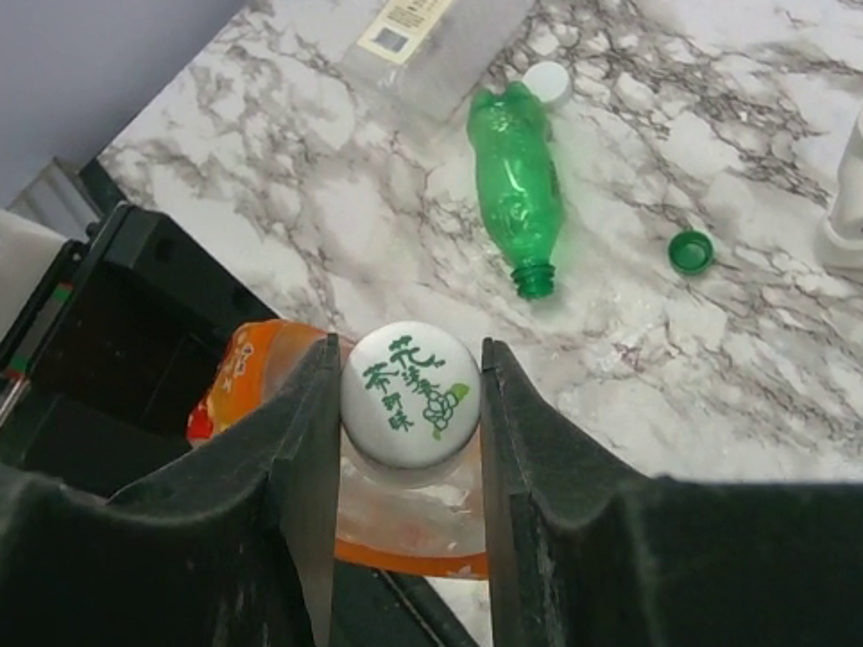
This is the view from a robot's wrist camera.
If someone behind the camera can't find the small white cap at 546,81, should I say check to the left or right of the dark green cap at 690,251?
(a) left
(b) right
a
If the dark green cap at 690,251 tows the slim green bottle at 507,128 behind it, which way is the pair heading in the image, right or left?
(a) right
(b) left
a
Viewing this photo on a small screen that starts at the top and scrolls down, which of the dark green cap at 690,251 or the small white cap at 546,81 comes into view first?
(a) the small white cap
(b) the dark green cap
a
